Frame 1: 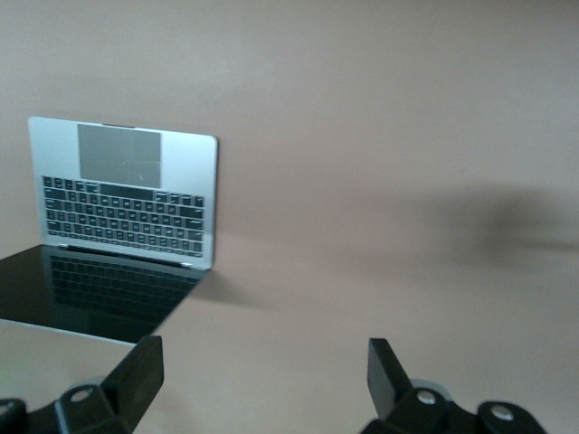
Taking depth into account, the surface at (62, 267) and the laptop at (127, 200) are 0.139 m apart.
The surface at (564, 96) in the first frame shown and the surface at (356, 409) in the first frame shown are 0.566 m apart.
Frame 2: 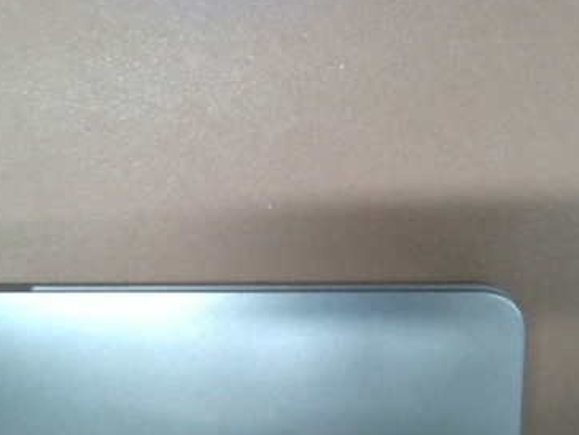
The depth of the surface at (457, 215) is 0.157 m.
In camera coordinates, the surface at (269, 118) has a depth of 0.159 m.
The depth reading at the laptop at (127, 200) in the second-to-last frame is 0.549 m.
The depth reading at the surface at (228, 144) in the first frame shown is 0.512 m.
